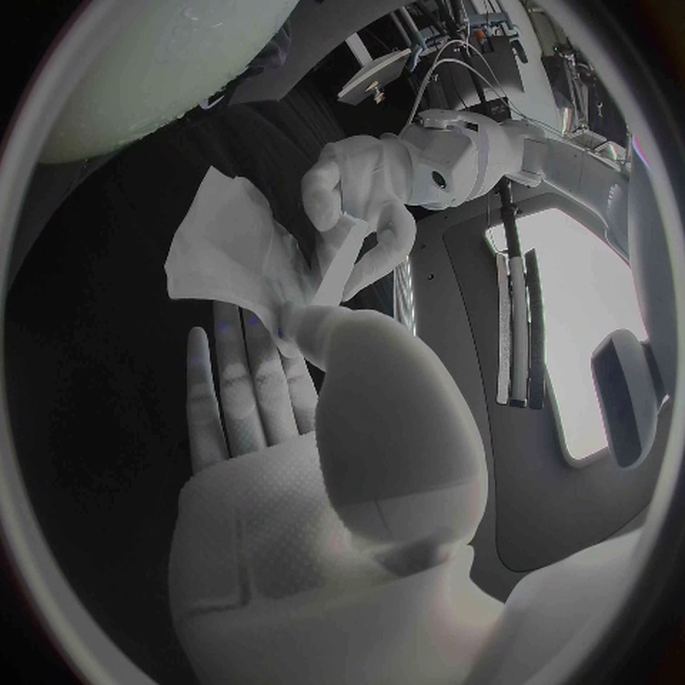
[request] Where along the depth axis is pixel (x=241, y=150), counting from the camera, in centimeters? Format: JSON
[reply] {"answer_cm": 59.8}
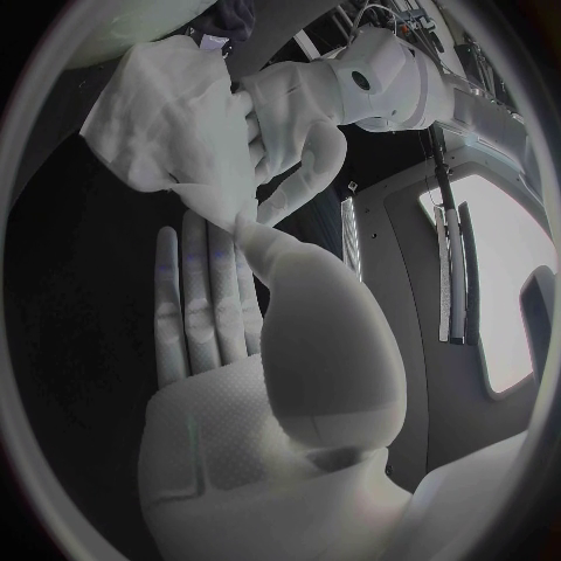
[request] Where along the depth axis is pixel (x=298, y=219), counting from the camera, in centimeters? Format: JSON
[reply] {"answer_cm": 113.6}
